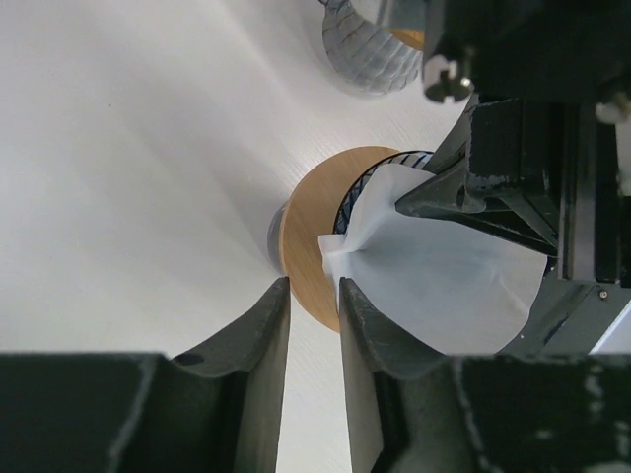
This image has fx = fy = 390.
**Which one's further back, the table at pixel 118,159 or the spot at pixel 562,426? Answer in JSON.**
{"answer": "table at pixel 118,159"}

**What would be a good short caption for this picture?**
Robot gripper over a white paper-like piece

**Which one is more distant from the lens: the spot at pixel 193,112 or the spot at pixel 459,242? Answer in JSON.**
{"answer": "spot at pixel 193,112"}

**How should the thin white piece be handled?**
Pinch it gently by an edge so it doesn't crumple or tear.

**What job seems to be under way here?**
Possibly placing a paper filter in a coffee dripper

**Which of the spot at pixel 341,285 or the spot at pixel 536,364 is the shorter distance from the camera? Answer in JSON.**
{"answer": "spot at pixel 536,364"}

